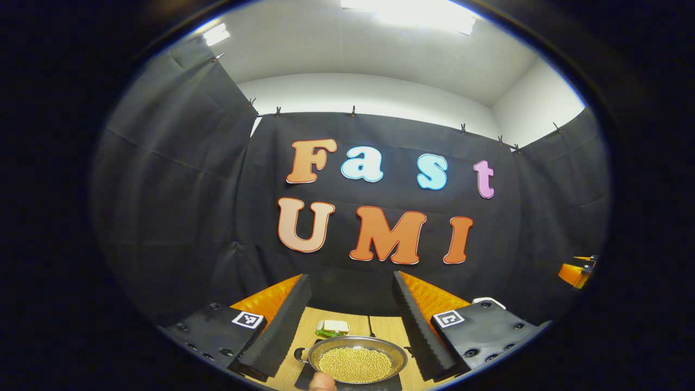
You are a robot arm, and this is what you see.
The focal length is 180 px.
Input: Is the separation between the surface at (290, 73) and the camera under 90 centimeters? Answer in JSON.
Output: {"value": false}
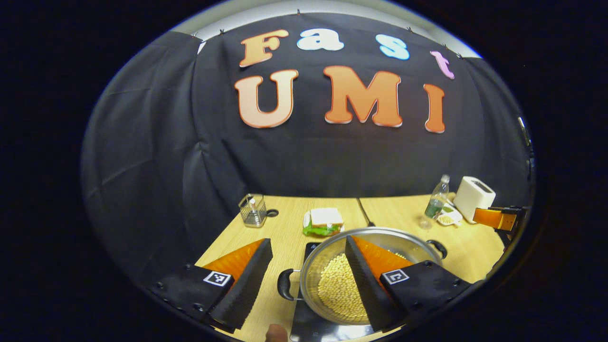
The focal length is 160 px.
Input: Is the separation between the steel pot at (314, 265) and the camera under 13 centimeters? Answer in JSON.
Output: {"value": false}
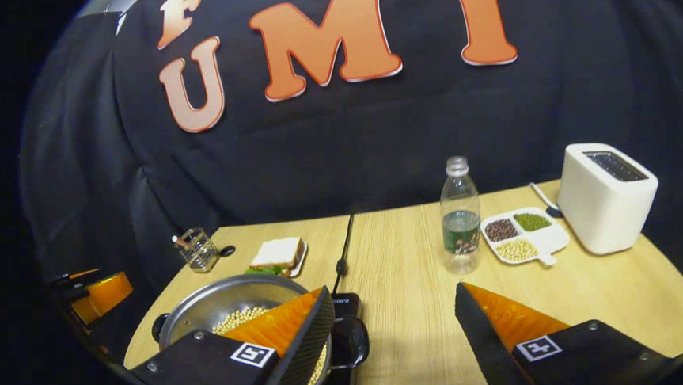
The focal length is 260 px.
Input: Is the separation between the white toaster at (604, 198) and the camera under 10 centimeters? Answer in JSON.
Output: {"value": false}
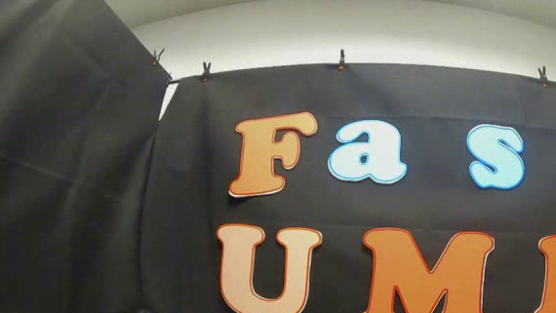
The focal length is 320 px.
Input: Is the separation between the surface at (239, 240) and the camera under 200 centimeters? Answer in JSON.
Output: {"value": true}
